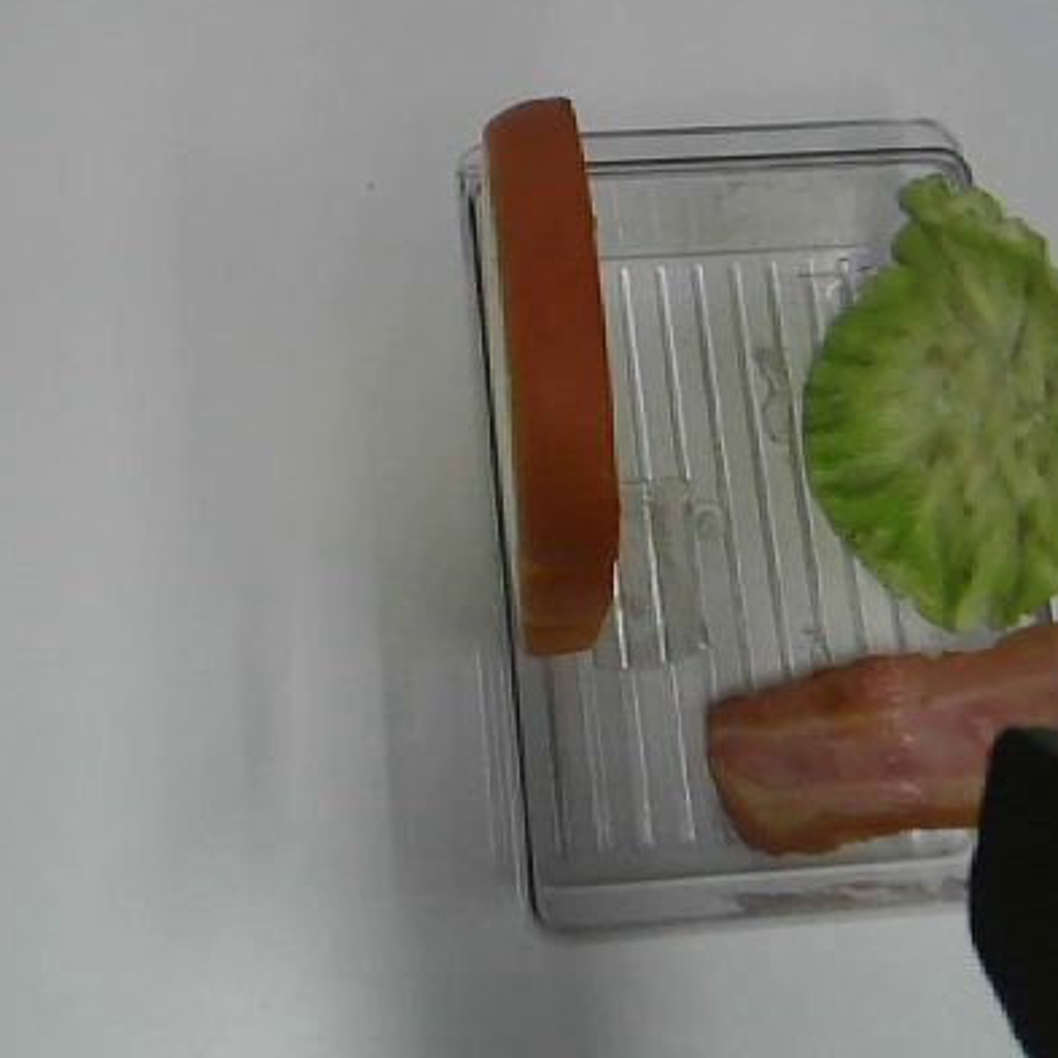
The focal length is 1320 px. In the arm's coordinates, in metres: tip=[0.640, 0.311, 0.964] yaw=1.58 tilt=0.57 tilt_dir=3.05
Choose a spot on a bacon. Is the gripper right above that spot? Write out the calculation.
Bacon: at (833, 757)
Spot straight below the gripper: (362, 780)
Error right in the image ≈ 0.124 m
Error up in the image ≈ 0.009 m
Image right, in the arm's axes = (cos(yaw), sin(yaw)) = (cos(1.58), sin(1.58)) = (-0.009, 1.000)
Image up, in the arm's axes = (-sin(yaw), cos(yaw)) = (-1.000, -0.009)
Move = error right · image right + error up · image up = 0.124 · (-0.009, 1.000) + 0.009 · (-1.000, -0.009) = (-0.010, 0.124) m
Goal = tip + move = (0.640, 0.311) + (-0.010, 0.124) = (0.630, 0.435) m
Length of the move = √((-0.010)² + 0.124²) = 0.124 m
Lined up (within 0.02 m)? 0.124 ≥ 0.02, so no
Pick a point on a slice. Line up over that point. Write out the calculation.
Slice: at (539, 192)
Spot straight below the gripper: (362, 780)
Error right in the image ≈ 0.026 m
Error up in the image ≈ 0.112 m
Image right, in the arm's axes = (cos(yaw), sin(yaw)) = (cos(1.58), sin(1.58)) = (-0.009, 1.000)
Image up, in the arm's axes = (-sin(yaw), cos(yaw)) = (-1.000, -0.009)
Move = error right · image right + error up · image up = 0.026 · (-0.009, 1.000) + 0.112 · (-1.000, -0.009) = (-0.112, 0.025) m
Goal = tip + move = (0.640, 0.311) + (-0.112, 0.025) = (0.528, 0.336) m
Length of the move = √((-0.112)² + 0.025²) = 0.115 m
Lined up before the move (within 0.02 m)? 0.115 ≥ 0.02, so no
